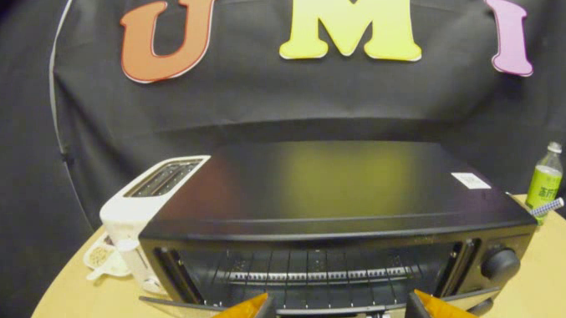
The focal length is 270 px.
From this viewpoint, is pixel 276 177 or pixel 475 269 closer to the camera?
pixel 475 269

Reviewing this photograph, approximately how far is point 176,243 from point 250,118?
0.51 meters

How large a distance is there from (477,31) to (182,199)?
80.1 cm

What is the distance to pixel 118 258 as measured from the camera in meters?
0.38

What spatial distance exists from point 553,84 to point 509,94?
0.23m

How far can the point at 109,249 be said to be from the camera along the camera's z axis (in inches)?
15.90

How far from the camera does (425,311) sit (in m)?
0.10

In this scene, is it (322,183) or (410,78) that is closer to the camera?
(322,183)

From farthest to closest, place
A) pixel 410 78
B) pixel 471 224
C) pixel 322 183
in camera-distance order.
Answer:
1. pixel 410 78
2. pixel 322 183
3. pixel 471 224

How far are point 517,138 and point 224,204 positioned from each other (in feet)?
2.64

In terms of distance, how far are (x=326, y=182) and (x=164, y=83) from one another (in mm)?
607

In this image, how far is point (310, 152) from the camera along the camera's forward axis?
1.065ft

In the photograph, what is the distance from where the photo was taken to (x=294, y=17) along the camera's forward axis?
1.972ft

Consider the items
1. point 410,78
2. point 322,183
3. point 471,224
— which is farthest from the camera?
point 410,78

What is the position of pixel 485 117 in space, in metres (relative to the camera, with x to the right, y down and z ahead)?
(0.522, -0.156, 0.581)

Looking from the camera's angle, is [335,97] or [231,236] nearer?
[231,236]

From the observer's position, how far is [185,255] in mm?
202

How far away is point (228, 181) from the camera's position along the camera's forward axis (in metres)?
0.26

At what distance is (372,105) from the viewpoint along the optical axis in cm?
61.5

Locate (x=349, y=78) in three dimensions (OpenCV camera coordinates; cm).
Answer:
(14.5, -22.2, 61.2)

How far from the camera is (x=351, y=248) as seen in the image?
0.519 ft

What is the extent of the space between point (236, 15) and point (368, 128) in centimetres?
48.1

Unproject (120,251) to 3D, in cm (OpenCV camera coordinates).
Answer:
(-20.8, 11.5, 27.8)
